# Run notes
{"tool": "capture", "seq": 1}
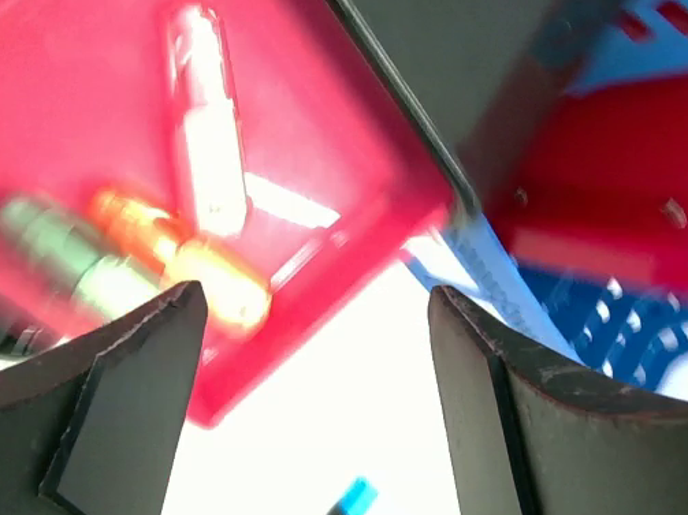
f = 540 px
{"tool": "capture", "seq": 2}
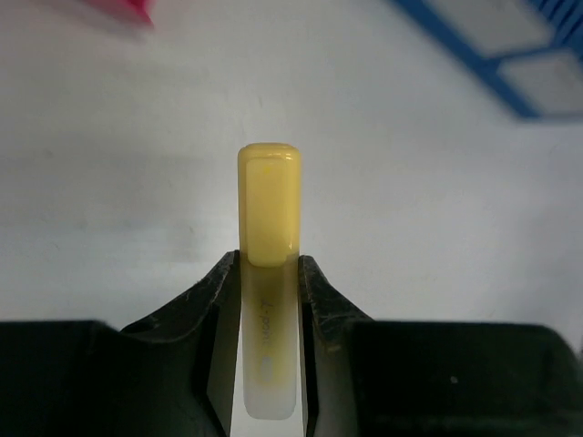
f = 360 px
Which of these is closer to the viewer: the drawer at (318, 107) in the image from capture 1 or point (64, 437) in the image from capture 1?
It looks like point (64, 437) in the image from capture 1 is nearer.
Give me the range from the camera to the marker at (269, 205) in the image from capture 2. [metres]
Roughly 0.135m from the viewpoint.
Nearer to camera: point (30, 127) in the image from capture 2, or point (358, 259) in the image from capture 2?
Point (30, 127) in the image from capture 2, by the look of it.
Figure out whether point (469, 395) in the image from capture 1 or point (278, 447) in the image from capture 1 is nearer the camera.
Point (469, 395) in the image from capture 1, it seems.
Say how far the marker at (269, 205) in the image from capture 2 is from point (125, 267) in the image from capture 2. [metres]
Approximately 0.141m.
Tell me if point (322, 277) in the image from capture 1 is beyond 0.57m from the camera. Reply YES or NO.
NO
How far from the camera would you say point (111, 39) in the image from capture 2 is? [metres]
0.198m, roughly.
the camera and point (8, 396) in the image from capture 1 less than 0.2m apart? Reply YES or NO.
YES
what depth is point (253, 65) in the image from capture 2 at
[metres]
Somewhere near 0.234m.
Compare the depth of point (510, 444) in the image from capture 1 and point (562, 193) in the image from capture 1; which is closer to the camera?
Should be point (510, 444) in the image from capture 1.
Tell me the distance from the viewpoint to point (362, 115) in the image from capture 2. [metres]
Close to 0.277m.
